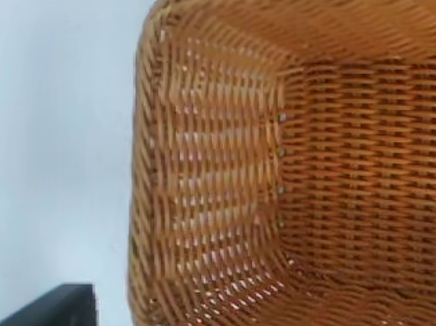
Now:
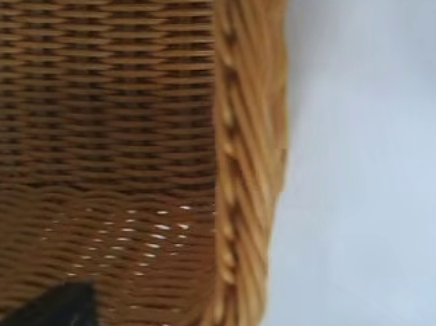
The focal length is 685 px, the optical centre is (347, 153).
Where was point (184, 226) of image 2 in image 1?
out of view
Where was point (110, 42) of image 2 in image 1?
out of view
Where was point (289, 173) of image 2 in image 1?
out of view
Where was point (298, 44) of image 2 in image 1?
out of view
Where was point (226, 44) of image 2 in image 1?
out of view
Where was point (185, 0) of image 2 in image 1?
out of view
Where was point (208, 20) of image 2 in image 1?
out of view
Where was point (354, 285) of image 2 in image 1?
out of view
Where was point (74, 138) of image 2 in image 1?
out of view
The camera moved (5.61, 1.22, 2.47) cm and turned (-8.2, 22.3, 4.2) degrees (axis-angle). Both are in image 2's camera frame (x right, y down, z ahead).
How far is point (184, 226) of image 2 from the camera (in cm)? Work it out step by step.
In image 1: out of view, so can't triangulate
Depth ≈ 27.4 cm
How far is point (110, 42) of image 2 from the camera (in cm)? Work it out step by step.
In image 1: out of view, so can't triangulate
Depth ≈ 28.3 cm
